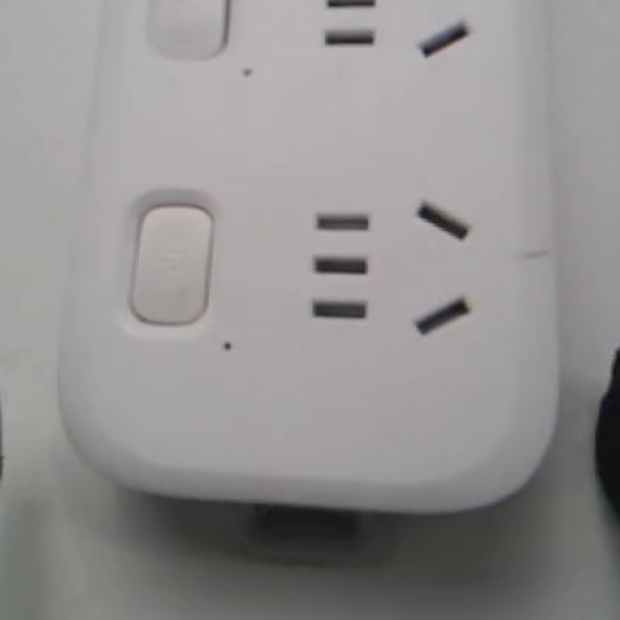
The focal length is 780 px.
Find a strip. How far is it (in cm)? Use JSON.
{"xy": [316, 376], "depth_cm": 11.0}
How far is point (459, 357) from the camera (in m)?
0.11
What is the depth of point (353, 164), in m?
0.12
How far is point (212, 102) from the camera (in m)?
0.12
